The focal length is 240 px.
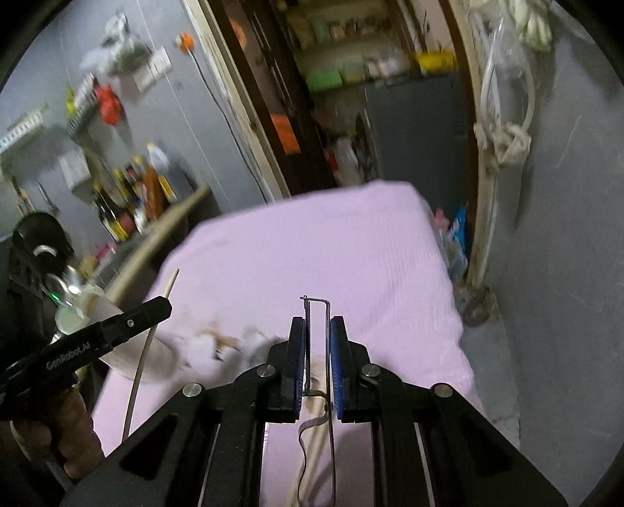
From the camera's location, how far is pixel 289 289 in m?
0.28

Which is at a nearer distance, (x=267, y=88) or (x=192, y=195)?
(x=192, y=195)

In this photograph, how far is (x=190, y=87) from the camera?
0.52m

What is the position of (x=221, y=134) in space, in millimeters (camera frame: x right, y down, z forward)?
(-291, -408, 640)

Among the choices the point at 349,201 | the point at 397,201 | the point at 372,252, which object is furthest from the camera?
the point at 349,201

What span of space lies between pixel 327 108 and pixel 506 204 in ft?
4.90

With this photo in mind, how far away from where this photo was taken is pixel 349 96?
149.0cm

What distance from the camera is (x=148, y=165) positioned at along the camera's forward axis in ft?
2.42

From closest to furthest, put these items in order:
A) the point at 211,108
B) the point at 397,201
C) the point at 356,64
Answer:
the point at 397,201
the point at 211,108
the point at 356,64

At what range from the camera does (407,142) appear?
893 mm

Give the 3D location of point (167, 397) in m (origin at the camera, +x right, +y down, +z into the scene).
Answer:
(-0.170, 0.155, 0.207)

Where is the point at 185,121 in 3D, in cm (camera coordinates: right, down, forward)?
(-42.3, -46.8, 60.6)

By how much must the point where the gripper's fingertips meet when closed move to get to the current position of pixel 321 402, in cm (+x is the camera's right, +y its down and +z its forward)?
(0.5, 7.6, 4.2)

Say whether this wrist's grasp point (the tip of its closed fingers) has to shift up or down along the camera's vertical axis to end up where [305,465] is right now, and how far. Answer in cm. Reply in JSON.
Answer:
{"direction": "down", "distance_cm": 11.2}

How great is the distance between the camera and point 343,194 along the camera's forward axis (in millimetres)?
393

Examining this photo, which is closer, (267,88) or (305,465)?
(305,465)

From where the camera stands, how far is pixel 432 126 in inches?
32.12

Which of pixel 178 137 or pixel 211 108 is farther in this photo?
pixel 178 137

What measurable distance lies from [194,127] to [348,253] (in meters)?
0.70

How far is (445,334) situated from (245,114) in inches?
28.62

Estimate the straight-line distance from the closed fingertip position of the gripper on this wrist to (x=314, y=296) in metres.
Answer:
0.13

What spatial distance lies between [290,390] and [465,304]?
1.08m

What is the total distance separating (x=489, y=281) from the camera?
0.84 m

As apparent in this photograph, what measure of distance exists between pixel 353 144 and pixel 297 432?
5.482ft

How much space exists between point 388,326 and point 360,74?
1888mm

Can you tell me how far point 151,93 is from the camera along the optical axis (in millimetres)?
519

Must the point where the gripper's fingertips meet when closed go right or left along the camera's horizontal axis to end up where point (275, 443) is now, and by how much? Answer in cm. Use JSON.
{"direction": "left", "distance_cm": 3.1}
